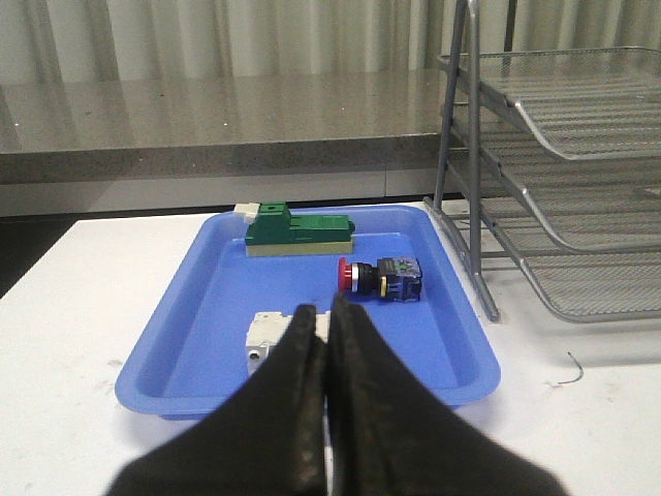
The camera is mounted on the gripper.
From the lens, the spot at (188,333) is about 43.2 cm away.
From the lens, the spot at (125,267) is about 55.6 cm away.
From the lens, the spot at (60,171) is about 65.7 cm away.
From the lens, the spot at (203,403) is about 32.3 cm away.
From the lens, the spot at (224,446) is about 6.3 cm away.
